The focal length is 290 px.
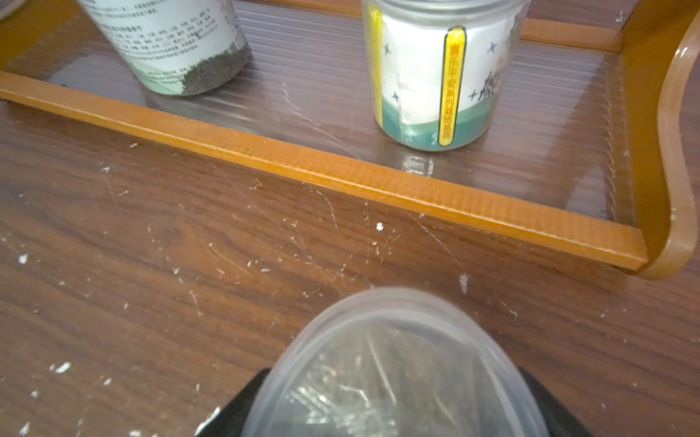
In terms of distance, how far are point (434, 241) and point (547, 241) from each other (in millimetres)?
58

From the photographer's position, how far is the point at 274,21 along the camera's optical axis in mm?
279

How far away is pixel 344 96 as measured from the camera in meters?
0.222

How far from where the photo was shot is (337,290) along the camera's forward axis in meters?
0.160

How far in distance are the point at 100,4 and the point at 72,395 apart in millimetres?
195

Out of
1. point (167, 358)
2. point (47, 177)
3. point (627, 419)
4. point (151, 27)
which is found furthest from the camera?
point (47, 177)

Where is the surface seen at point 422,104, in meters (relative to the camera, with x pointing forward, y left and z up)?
(0.152, -0.040, 0.057)

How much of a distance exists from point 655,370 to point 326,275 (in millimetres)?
166

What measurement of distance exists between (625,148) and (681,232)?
7.5cm

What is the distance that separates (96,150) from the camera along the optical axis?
23.8 cm

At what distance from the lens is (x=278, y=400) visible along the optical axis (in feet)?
0.258

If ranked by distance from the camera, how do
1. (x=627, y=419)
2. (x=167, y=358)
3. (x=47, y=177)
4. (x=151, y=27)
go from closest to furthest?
1. (x=627, y=419)
2. (x=167, y=358)
3. (x=151, y=27)
4. (x=47, y=177)

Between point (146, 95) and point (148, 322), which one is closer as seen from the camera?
point (148, 322)

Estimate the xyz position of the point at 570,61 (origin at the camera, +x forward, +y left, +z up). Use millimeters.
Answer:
(212, -174, 116)

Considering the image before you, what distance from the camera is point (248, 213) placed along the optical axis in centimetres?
19.3

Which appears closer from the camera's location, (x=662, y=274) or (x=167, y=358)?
(x=662, y=274)

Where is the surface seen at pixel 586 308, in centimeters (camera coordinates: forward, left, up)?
(13.7, -12.3, -4.3)

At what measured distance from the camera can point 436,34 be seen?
0.403 feet

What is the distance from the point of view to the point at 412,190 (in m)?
0.144

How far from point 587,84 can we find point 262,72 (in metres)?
0.251

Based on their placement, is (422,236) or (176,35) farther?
(176,35)

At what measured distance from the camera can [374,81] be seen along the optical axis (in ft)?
0.543

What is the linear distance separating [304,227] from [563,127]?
0.182 m
